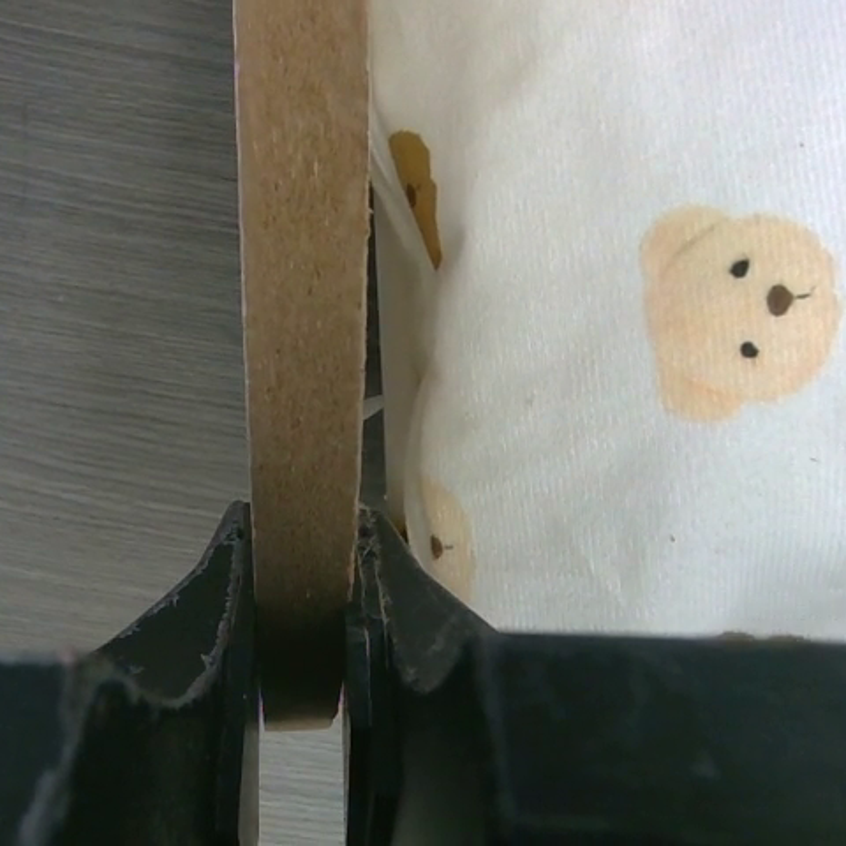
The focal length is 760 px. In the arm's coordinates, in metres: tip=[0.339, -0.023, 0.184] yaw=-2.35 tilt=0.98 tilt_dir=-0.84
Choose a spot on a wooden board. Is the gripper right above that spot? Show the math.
Wooden board: at (304, 318)
Where the gripper would land: (284, 510)
Offset right in the image: about -0.006 m, ignoring height (the point only appears right of the landing spot because of the viewpoint)
Offset up in the image: about 0.023 m
Image right, in the arm's axes = (cos(yaw), sin(yaw)) = (cos(-2.35), sin(-2.35)) = (-0.703, -0.711)
Image up, in the arm's axes = (-sin(yaw), cos(yaw)) = (0.711, -0.703)
Move = offset right * image right + offset up * image up = -0.006 * (-0.703, -0.711) + 0.023 * (0.711, -0.703) = (0.021, -0.012) m
Target = tip + move = (0.339, -0.023) + (0.021, -0.012) = (0.360, -0.035) m
Length of the move = sqrt(0.021^2 + (-0.012)^2) = 0.024 m
Lined up (within 0.02 m)? 0.024 >= 0.02, so no
